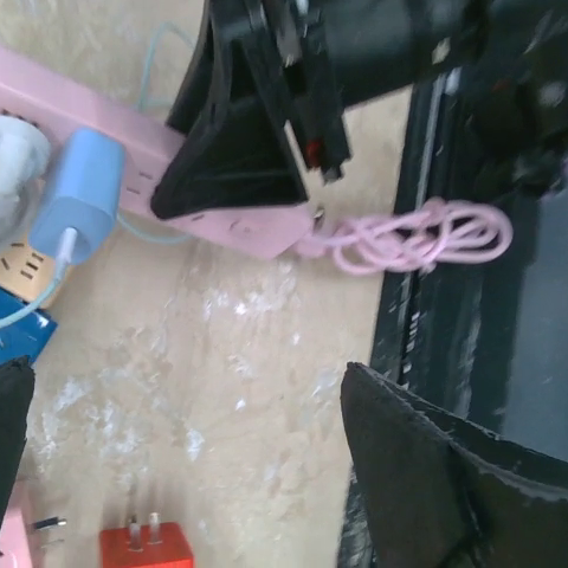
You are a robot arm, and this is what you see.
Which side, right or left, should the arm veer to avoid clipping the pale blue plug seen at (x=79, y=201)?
Right

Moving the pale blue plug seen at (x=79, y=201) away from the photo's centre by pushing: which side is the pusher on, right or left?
Right

